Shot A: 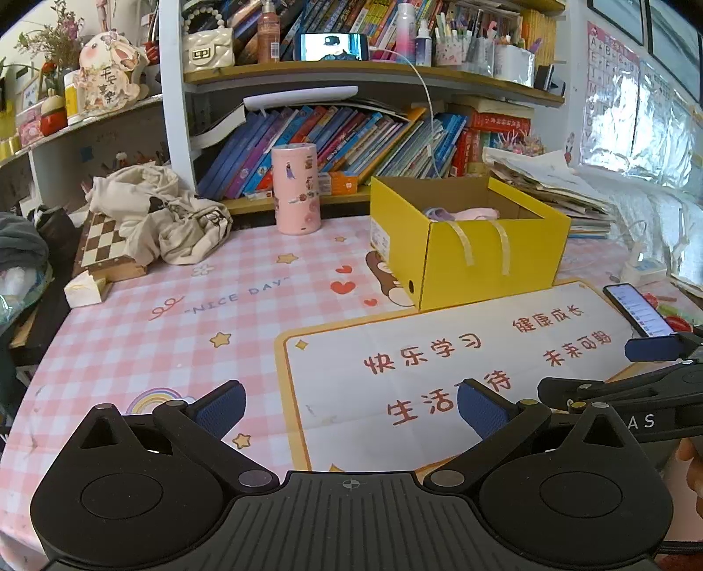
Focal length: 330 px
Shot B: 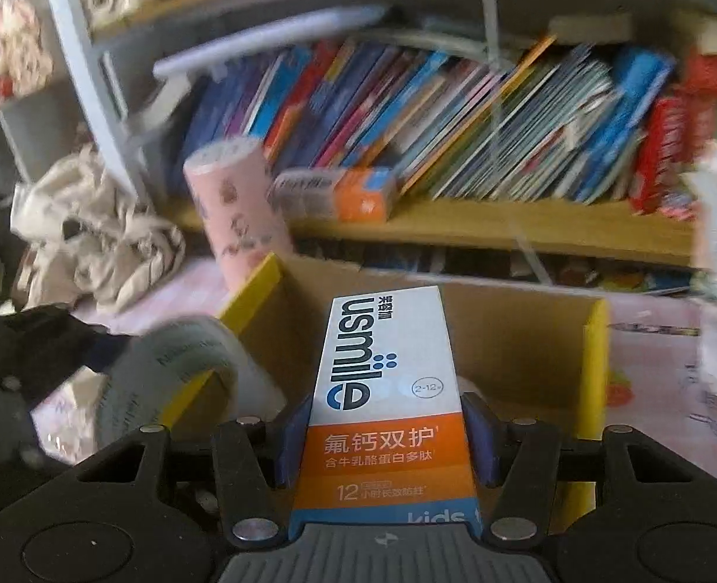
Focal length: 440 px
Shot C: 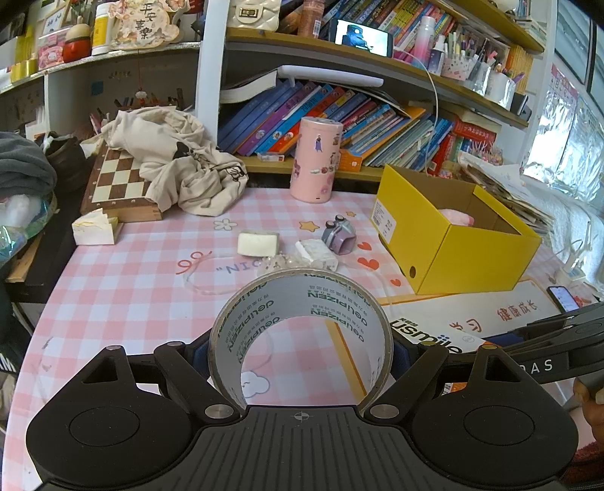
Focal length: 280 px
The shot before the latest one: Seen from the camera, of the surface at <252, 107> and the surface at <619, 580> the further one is the surface at <252, 107>.
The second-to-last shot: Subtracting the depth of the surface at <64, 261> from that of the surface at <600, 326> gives -27.3 cm.
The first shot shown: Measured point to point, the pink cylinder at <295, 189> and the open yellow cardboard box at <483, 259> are 34.5 cm apart.
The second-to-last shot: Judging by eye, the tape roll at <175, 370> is 20.5 cm from the camera.
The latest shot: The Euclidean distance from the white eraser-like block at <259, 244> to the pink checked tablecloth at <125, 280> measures 18.9 cm.
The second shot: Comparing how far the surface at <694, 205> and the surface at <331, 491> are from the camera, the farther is the surface at <694, 205>.
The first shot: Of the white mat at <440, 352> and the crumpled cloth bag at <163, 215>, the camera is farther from the crumpled cloth bag.
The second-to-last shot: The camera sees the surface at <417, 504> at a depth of 8.5 cm.
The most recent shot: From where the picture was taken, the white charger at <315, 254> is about 37.6 cm away.
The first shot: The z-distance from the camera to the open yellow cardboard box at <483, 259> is 38.0 cm.
